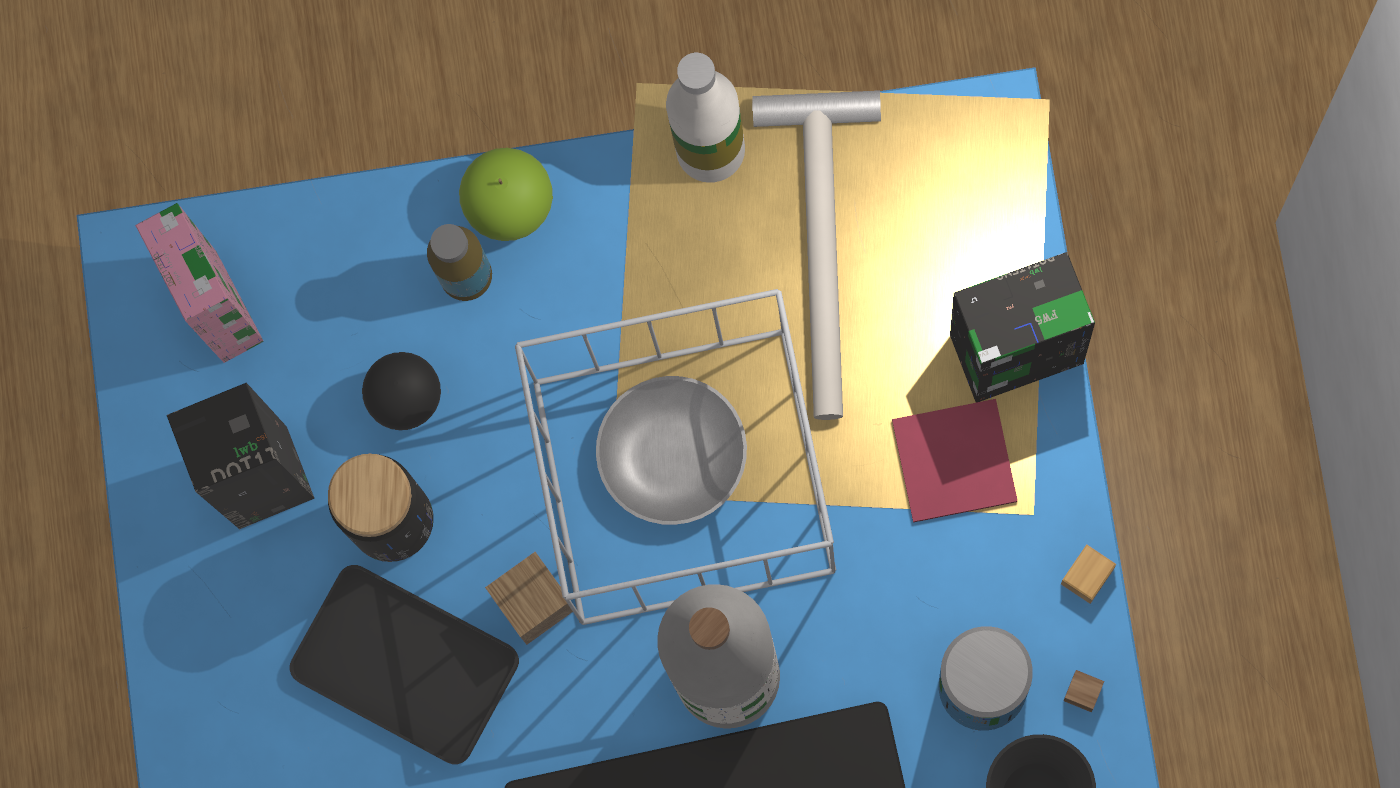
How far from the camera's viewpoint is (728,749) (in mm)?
2778

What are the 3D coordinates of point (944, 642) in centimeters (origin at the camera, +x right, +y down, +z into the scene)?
(20.5, 20.9, 279.9)

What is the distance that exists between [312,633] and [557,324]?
1.105 feet

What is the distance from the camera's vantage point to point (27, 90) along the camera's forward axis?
12.272ft

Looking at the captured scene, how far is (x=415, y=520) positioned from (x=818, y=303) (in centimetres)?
39.1

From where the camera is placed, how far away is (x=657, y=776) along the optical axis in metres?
2.777

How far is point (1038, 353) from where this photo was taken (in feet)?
8.934

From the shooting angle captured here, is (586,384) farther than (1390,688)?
No

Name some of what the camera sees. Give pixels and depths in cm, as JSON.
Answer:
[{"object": "box", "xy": [1021, 327], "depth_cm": 268.5}]

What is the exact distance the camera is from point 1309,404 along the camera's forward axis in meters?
3.589

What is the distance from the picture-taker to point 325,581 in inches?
111.71

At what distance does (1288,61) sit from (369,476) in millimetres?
1392

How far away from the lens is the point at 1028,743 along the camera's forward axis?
2.707 m

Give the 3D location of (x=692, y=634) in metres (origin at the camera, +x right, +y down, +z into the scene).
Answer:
(-0.006, 0.180, 2.498)

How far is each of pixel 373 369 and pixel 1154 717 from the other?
110.4 cm

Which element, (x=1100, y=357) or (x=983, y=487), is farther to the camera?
(x=1100, y=357)

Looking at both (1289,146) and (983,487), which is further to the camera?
(1289,146)

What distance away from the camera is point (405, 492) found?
8.896ft
